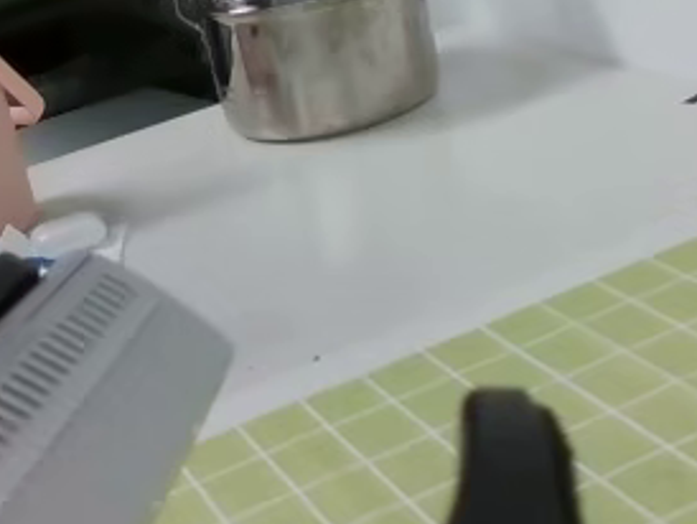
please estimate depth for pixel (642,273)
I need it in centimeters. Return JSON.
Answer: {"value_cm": 93.6}
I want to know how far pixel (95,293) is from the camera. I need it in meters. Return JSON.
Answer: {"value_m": 0.164}
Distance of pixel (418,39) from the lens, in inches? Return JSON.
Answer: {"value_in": 54.0}
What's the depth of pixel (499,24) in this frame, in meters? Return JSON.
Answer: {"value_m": 1.557}
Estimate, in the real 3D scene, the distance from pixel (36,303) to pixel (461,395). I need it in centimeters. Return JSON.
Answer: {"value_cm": 68.2}
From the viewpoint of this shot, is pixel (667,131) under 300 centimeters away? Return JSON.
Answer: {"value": true}
